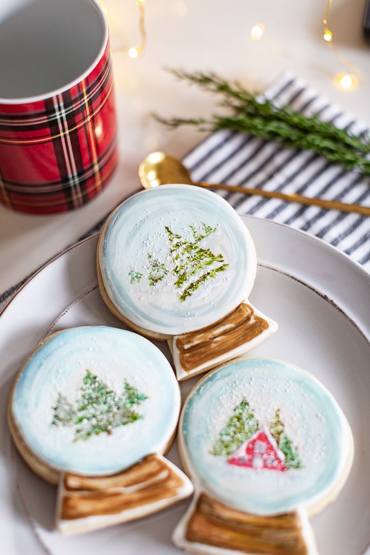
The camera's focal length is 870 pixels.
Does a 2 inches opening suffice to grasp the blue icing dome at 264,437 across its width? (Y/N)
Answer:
N
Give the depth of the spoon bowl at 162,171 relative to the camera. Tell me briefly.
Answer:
About 19.5 inches from the camera.
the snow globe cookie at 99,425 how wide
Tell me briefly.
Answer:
Approximately 2.9 inches.
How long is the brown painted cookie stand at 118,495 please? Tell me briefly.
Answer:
Probably 2.3 inches.
